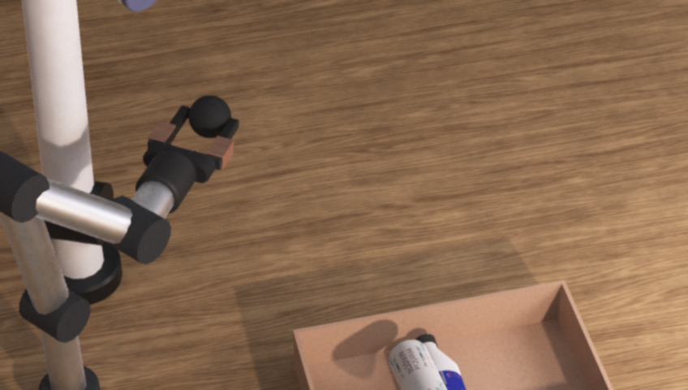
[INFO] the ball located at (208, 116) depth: 2.3 meters
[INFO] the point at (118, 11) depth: 2.9 meters
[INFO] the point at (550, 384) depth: 2.3 meters
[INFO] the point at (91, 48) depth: 2.8 meters
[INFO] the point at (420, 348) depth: 2.3 meters
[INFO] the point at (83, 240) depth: 2.4 meters
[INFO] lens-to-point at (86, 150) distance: 2.3 meters
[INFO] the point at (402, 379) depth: 2.2 meters
